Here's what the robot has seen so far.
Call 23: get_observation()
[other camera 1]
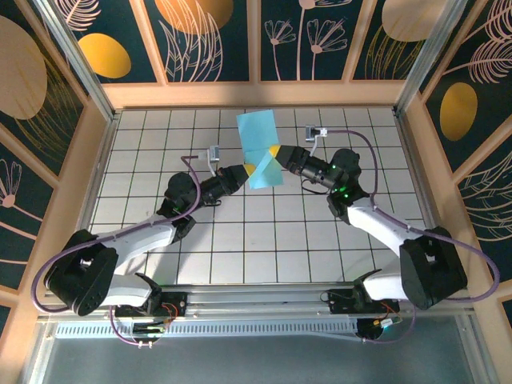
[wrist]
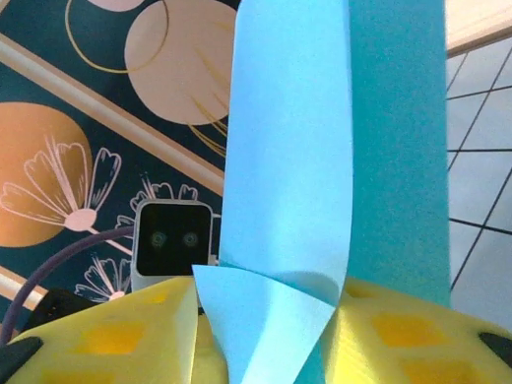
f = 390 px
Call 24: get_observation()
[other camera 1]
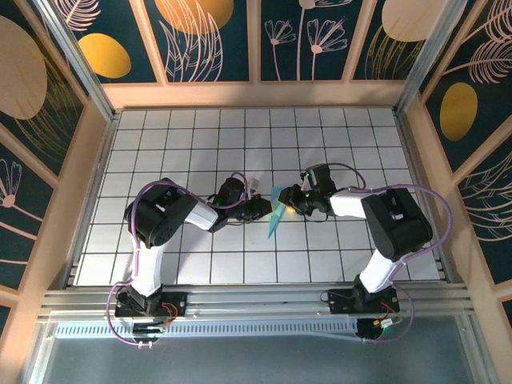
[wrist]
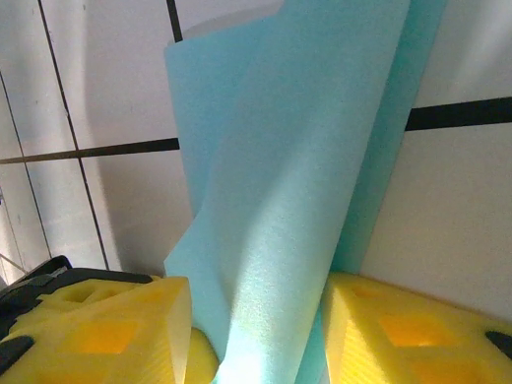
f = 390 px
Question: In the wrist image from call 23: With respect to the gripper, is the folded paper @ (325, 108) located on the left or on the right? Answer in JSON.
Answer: {"answer": "right"}

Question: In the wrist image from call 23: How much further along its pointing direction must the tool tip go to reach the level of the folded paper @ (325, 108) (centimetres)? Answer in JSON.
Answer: {"answer_cm": 1.0}

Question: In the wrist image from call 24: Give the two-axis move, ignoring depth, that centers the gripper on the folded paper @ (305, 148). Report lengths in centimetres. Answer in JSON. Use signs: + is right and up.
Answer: {"right_cm": 1.1, "up_cm": 3.4}

